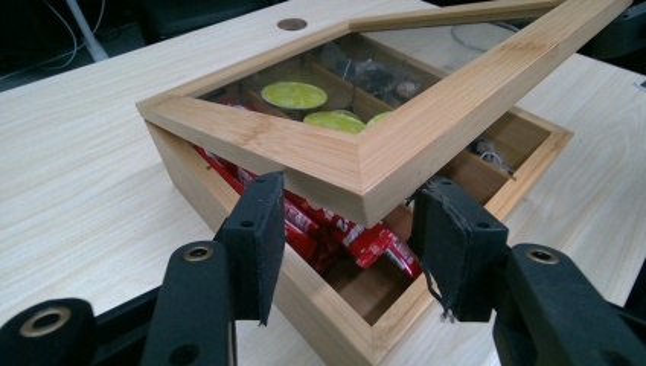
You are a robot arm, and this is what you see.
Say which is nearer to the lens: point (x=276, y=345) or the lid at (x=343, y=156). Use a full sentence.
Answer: Depth-wise, of point (x=276, y=345) and the lid at (x=343, y=156), the nearer is the lid at (x=343, y=156).
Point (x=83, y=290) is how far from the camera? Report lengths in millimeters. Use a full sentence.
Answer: In this image, the depth of point (x=83, y=290) is roughly 233 millimeters.
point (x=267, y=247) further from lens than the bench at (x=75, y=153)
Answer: No
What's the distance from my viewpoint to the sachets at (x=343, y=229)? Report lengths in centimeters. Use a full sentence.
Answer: The sachets at (x=343, y=229) sits 18.4 centimeters from the camera.
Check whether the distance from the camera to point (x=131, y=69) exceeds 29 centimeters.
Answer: Yes
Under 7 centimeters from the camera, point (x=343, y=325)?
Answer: No
